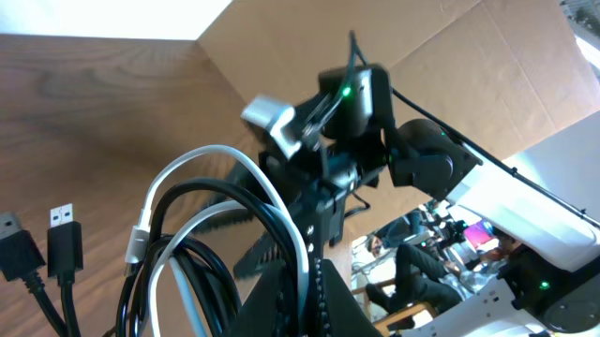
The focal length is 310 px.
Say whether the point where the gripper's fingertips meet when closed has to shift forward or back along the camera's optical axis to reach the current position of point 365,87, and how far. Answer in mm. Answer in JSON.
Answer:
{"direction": "forward", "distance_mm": 181}

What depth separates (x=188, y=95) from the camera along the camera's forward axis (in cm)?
70.6

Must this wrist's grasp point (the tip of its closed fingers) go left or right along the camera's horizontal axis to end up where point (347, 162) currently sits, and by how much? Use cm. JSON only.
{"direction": "right", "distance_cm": 4.5}

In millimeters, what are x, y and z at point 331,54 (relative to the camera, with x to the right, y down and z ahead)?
(80, -315, 838)

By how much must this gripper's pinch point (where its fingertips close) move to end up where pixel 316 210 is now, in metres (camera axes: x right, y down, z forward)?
(0.012, -0.002, 0.136)

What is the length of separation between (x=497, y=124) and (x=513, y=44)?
20.6 cm

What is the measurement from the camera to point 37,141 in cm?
36.7

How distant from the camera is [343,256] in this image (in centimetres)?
89.8

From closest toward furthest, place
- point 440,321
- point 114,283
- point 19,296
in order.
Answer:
point 19,296 < point 114,283 < point 440,321

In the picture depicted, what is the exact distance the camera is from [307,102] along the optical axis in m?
0.24

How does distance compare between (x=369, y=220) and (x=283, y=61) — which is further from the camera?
(x=369, y=220)

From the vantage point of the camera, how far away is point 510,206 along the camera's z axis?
0.31 metres

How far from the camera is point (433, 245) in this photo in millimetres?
2283

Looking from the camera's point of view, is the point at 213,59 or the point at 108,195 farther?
the point at 213,59

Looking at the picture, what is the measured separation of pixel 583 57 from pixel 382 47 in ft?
1.56

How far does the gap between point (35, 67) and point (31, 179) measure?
0.19m

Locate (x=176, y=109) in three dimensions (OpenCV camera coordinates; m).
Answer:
(-0.263, -0.124, 0.636)

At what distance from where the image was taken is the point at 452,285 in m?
1.87

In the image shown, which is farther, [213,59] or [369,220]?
[369,220]

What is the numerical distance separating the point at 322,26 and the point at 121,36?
480mm

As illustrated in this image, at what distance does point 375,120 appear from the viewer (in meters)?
0.30

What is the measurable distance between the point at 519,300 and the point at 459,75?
61.4 centimetres

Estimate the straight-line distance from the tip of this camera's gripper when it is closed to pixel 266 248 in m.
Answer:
0.13

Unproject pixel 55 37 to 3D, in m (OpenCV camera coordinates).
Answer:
(-0.392, -0.209, 0.479)

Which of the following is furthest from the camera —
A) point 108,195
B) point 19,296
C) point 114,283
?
point 108,195

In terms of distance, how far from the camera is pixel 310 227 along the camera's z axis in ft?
0.77

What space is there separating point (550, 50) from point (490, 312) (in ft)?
2.27
